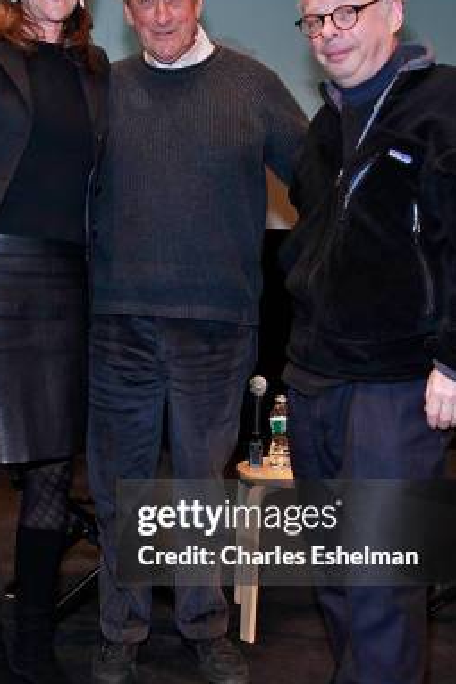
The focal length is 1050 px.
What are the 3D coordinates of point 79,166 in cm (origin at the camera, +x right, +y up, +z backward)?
(-28, 33, -200)

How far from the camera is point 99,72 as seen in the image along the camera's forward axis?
210 cm

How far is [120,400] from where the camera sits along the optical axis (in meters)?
2.18

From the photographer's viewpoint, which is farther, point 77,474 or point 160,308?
point 77,474

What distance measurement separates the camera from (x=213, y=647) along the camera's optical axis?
7.59 ft

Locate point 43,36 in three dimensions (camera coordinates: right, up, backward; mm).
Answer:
(-354, 587, -2006)

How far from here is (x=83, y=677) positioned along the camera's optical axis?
2280mm

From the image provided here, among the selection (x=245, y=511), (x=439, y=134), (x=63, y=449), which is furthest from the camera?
(x=245, y=511)

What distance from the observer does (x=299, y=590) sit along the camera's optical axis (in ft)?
9.68

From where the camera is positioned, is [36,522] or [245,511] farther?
[245,511]

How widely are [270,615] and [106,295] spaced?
105 cm

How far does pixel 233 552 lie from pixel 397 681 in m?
0.86

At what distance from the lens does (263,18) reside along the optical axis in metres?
4.03

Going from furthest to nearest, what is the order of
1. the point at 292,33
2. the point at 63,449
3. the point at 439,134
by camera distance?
the point at 292,33
the point at 63,449
the point at 439,134

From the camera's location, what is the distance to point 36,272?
1950mm

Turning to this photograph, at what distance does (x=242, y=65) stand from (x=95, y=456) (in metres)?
0.89

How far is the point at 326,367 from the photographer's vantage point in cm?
178

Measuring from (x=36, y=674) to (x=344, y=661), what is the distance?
622mm

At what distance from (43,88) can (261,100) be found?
1.57ft

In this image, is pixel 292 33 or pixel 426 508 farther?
pixel 292 33

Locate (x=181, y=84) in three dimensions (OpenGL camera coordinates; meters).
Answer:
(-0.10, 0.53, -2.15)

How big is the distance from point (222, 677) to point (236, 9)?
265 centimetres

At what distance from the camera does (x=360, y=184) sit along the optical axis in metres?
1.69
